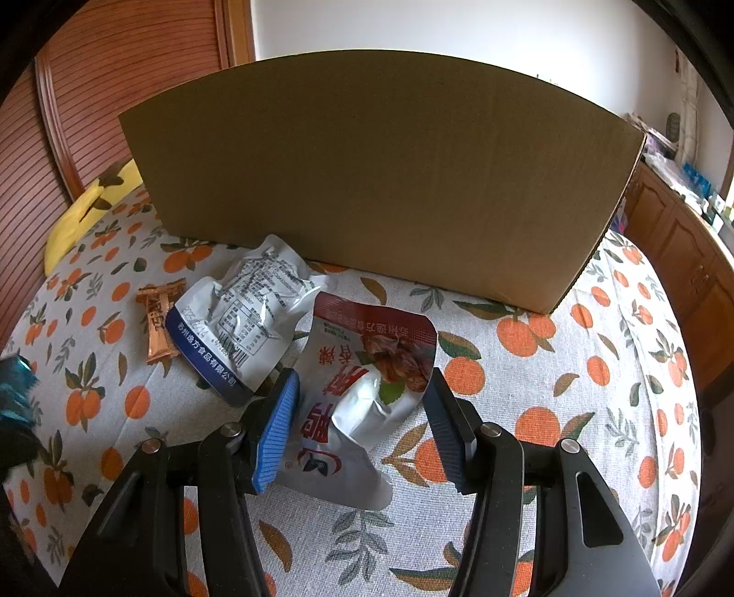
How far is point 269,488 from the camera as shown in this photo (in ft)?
0.310

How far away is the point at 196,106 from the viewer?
0.334 feet

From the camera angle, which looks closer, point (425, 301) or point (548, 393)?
point (548, 393)

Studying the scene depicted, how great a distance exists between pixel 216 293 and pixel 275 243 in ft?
0.152

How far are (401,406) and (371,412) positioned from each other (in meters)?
0.012

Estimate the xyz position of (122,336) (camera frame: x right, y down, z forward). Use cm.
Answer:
(-16.0, 2.3, 14.0)

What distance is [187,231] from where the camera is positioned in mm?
194

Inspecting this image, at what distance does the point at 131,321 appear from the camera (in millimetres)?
148

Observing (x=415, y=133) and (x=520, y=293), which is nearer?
(x=415, y=133)

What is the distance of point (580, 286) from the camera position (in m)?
0.165

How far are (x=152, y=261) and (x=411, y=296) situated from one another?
0.204 m

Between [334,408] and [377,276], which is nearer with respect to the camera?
[334,408]

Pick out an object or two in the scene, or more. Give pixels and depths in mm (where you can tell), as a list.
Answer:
- wooden panelled wall (91, 91)
- copper-coloured bar (160, 317): 128 mm
- wooden cabinet (678, 238)
- orange-print cloth (573, 390): 117 mm

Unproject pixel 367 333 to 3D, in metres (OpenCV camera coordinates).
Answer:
(0.003, 0.012, 0.113)

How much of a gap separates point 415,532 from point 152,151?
258 millimetres

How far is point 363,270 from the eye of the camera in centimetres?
17.0

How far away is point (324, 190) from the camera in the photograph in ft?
0.430

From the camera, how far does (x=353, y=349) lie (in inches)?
4.60
